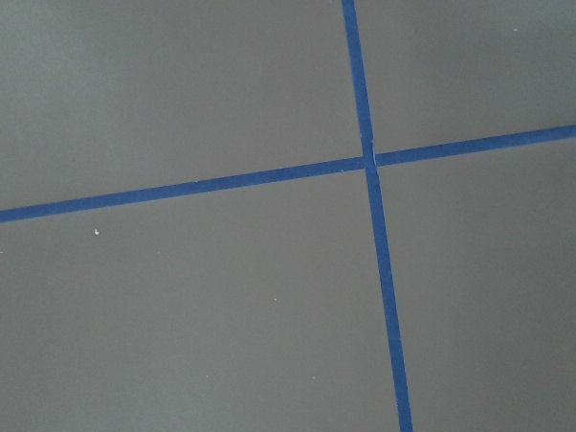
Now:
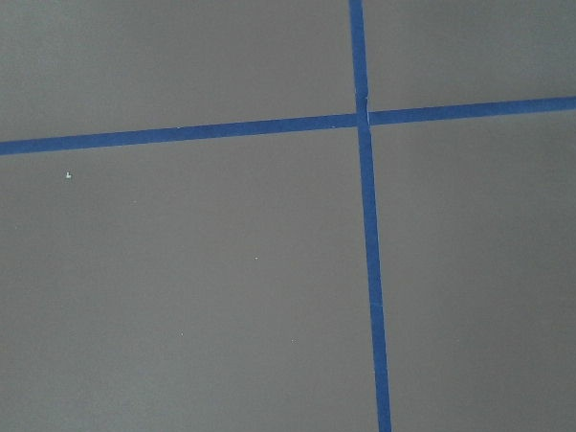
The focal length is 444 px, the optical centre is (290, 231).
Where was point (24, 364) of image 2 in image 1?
[62, 413]
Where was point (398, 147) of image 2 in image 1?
[406, 185]
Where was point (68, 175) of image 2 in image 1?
[96, 232]
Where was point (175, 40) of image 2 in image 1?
[189, 101]
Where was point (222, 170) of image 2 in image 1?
[239, 219]
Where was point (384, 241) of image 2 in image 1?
[399, 277]
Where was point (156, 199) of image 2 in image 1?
[179, 249]
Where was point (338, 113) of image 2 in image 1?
[345, 157]
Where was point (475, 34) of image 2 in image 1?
[472, 73]
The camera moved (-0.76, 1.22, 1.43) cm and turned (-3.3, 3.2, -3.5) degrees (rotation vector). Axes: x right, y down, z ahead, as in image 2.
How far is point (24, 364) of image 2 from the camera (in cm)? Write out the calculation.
Same point in image 1: (62, 413)
Lens distortion: small
Corrected for the turn = (62, 413) rotated by (3.3, -3.2, 3.5) degrees = (25, 374)
Parallax in y = 374 - 364 = 10 px
Pixels from centre = 374 - 231 = 143 px
Depth = (focal length · move down - pixels from centre · move ahead) / parallax = (444 · 1.22 - 143 · 1.43) / 10 = (541.68 - 204.49) / 10 = 337.19 / 10 = 33.7 cm
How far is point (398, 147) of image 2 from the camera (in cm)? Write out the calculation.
Same point in image 1: (406, 185)
Lens distortion: small
Corrected for the turn = (406, 185) rotated by (3.3, -3.2, 3.5) degrees = (384, 166)
Parallax in y = 166 - 147 = 19 px
Pixels from centre = 166 - 231 = -65 px
Depth = (focal length · move down - pixels from centre · move ahead) / parallax = (444 · 1.22 - (-65) · 1.43) / 19 = (541.68 - (-92.95)) / 19 = 634.63 / 19 = 33.4 cm
